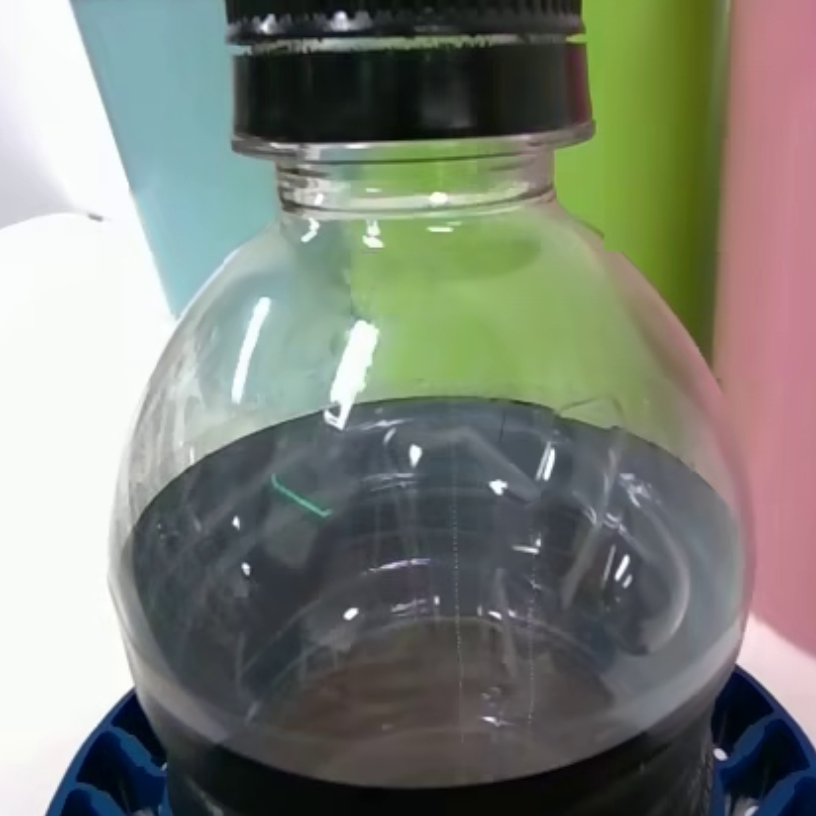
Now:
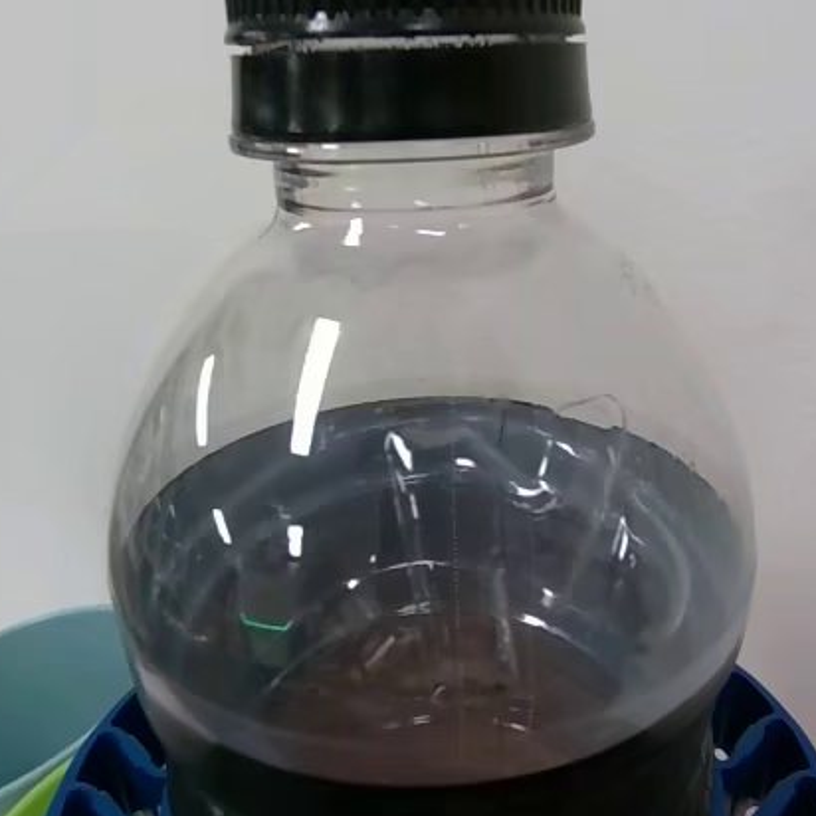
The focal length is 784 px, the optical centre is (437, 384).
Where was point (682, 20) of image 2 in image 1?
out of view
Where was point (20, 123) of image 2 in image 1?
out of view
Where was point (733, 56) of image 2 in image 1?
out of view
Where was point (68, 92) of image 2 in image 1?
out of view
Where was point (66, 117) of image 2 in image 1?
out of view
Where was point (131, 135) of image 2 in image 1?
out of view
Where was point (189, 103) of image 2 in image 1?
out of view
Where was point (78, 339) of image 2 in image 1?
out of view
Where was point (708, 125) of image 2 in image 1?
out of view
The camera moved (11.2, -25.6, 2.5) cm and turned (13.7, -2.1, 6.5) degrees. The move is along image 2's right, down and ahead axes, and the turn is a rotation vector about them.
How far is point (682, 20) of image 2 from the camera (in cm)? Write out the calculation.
Same point in image 1: out of view, so can't triangulate
Depth: about 25.1 cm
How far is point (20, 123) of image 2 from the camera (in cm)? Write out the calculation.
Same point in image 1: out of view, so can't triangulate
Depth: about 37.2 cm
